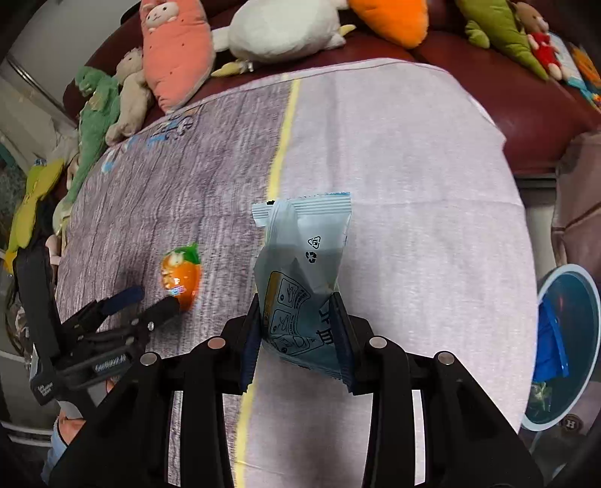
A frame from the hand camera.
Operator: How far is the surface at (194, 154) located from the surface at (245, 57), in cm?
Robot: 30.0 centimetres or so.
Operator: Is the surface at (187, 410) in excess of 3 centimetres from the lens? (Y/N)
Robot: Y.
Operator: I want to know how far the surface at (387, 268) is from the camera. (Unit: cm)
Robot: 16.8 centimetres.
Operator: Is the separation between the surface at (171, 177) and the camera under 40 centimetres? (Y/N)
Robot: Y.
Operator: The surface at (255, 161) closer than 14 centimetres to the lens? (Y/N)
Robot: N.
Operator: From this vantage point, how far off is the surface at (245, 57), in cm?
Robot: Its depth is about 38.5 centimetres.
